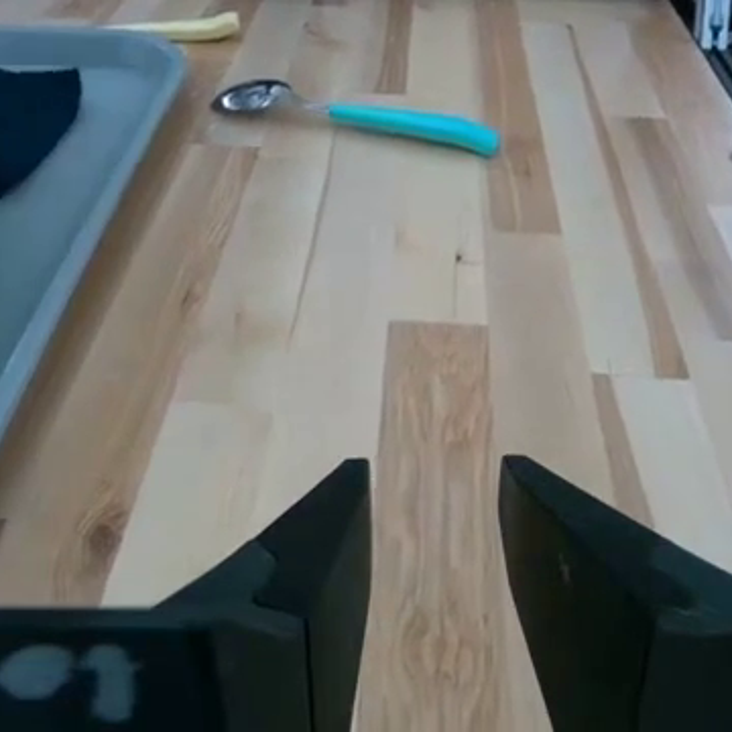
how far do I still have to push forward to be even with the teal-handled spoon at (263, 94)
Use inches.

14.9 inches

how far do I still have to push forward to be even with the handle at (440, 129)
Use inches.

13.2 inches

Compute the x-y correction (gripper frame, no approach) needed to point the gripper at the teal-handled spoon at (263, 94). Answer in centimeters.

Left 9.1 centimeters, up 8.2 centimeters

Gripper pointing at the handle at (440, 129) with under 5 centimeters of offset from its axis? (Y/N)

N

